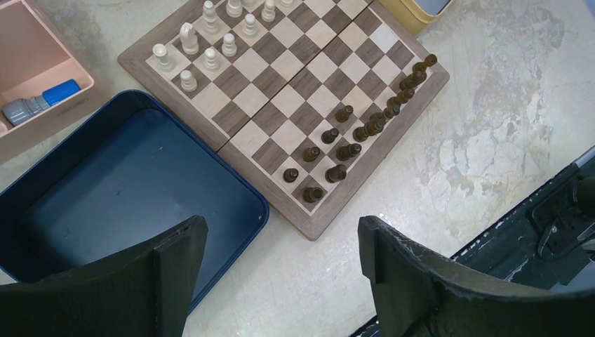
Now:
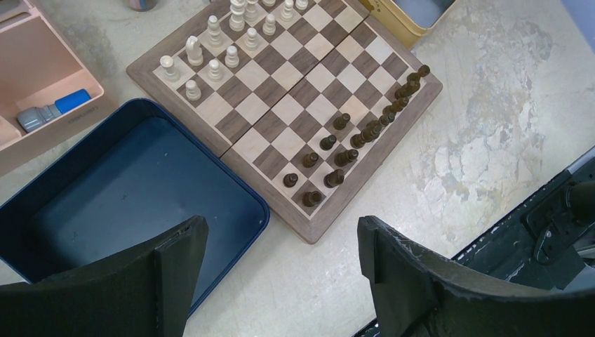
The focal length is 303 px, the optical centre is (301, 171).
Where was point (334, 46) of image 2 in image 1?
[336, 34]
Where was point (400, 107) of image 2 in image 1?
[405, 99]
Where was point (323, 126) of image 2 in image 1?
[324, 118]
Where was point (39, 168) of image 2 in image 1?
[29, 163]
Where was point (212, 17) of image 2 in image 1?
[207, 3]
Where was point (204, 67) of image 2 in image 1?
[200, 56]
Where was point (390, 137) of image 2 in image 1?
[394, 130]
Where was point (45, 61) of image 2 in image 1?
[30, 49]
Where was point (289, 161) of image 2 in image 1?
[289, 155]
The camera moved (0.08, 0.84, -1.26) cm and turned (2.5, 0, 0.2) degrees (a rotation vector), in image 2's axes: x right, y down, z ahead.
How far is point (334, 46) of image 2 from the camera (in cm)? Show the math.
Match in image 1: (336, 34)
Lens distortion: small
With the camera's turn undone = (336, 34) rotated by (-2.5, 0, -0.2) degrees = (335, 50)
Shift in y = 50 - 46 = 4 px, too small to triangulate
Depth by eye ≈ 38.9 cm
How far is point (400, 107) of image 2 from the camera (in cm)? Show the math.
Match in image 1: (405, 99)
Lens distortion: small
With the camera's turn undone = (405, 99) rotated by (-2.5, 0, -0.2) degrees = (404, 112)
Shift in y = 112 - 107 = 5 px, too small to triangulate
Depth by eye ≈ 36.7 cm
